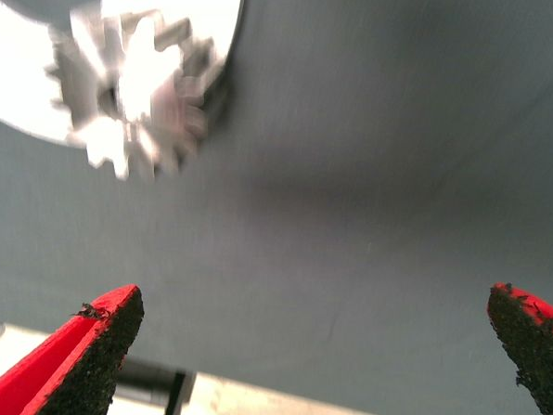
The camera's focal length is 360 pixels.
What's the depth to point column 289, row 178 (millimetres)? 160 mm.
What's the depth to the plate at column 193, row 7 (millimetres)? 116 mm.
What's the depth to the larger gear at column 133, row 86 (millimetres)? 101 mm.
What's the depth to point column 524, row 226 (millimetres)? 163 mm.
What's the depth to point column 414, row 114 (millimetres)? 136 mm.
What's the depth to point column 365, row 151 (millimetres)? 148 mm.
